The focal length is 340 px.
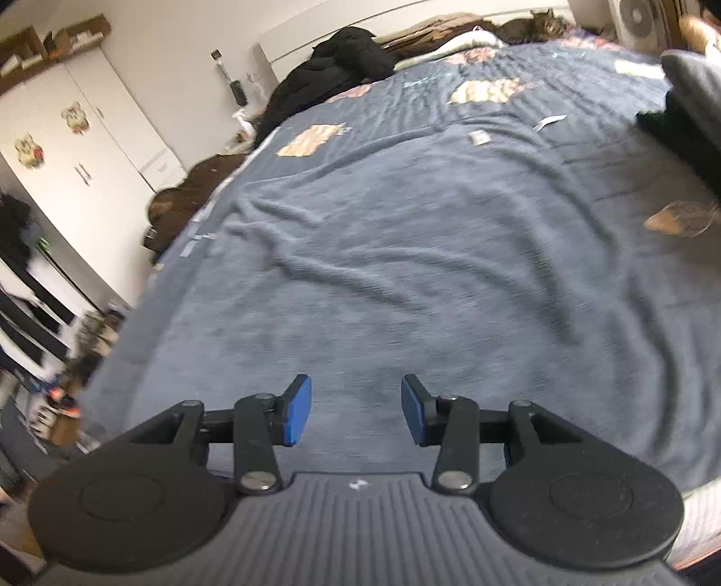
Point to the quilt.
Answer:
(450, 117)

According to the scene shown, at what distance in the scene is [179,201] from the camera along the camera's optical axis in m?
1.244

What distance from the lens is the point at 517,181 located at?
15.46 inches

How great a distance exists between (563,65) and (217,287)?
108.5 cm

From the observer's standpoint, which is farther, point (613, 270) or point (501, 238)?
point (501, 238)

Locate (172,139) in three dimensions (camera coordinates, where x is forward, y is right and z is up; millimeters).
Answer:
(2043, -1415, 1236)

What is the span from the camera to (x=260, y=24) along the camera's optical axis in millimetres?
1384

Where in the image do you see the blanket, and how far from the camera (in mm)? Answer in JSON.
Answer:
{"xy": [405, 279], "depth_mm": 354}

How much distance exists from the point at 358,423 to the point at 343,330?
10.7cm

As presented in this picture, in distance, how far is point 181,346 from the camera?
456 millimetres

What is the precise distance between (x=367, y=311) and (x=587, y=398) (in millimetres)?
230

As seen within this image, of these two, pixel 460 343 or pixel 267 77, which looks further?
pixel 267 77

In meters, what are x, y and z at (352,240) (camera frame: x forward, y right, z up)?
(0.449, -0.008, 0.085)

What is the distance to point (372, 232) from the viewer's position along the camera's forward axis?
17.40 inches

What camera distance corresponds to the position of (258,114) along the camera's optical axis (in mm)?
1750

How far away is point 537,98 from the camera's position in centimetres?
57.5

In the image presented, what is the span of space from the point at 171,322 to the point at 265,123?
140.0cm

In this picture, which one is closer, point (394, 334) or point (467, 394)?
point (467, 394)

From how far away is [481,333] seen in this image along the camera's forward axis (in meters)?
0.275
